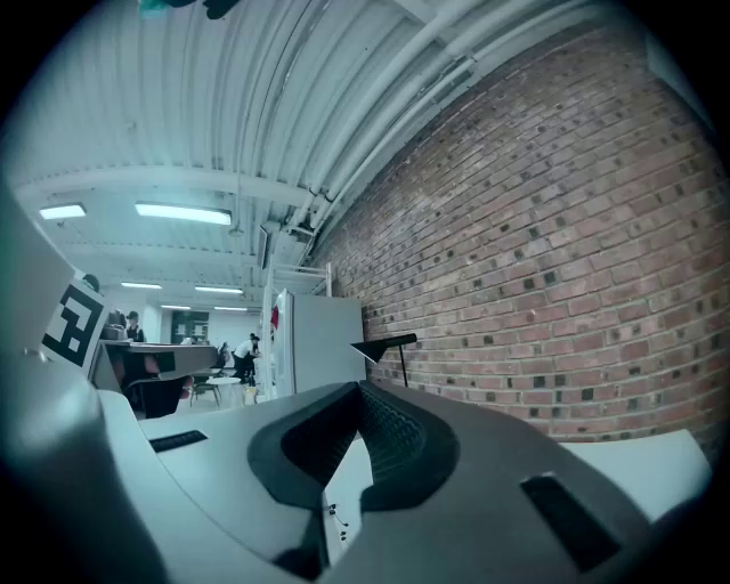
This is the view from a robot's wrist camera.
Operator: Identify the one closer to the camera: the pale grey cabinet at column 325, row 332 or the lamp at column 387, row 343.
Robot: the lamp
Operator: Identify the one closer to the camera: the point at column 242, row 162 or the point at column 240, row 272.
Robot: the point at column 242, row 162
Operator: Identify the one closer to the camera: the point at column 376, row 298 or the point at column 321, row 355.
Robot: the point at column 321, row 355
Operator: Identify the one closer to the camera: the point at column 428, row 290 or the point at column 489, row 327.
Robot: the point at column 489, row 327
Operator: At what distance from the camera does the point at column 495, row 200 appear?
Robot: 57.6 cm
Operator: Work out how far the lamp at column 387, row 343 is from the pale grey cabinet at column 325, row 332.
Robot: 44.6 cm
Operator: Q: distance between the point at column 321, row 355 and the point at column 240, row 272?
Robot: 340.6 cm
